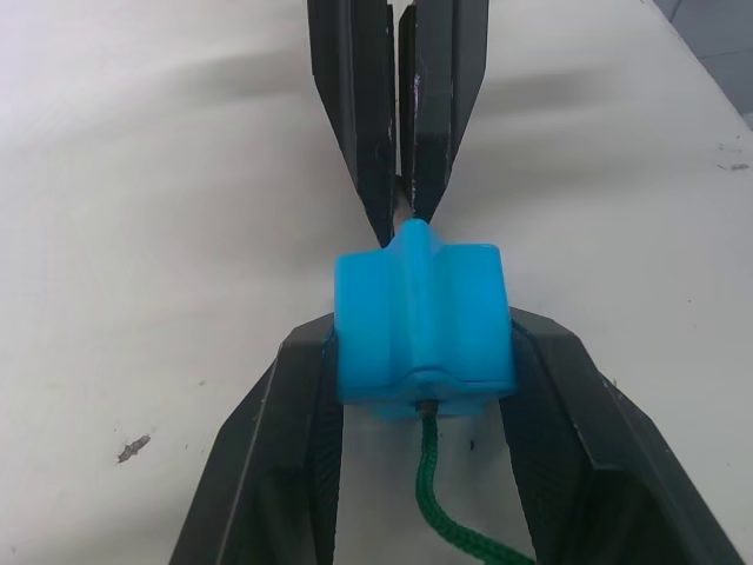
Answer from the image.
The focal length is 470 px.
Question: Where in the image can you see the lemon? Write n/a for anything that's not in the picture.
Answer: n/a

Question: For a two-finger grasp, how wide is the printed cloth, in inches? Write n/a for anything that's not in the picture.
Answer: n/a

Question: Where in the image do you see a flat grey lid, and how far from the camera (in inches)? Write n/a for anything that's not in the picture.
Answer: n/a

